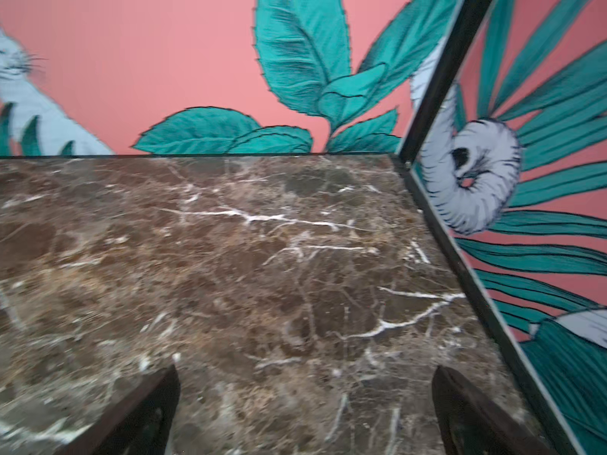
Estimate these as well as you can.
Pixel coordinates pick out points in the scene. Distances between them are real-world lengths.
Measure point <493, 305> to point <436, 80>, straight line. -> 0.365m
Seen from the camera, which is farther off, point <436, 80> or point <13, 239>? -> Point <436, 80>
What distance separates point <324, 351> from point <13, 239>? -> 0.416m
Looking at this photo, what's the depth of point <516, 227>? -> 0.346m
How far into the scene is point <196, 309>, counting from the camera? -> 0.294m
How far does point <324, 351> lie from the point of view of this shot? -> 0.279m
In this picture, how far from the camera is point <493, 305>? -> 0.380m
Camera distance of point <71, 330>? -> 0.268m
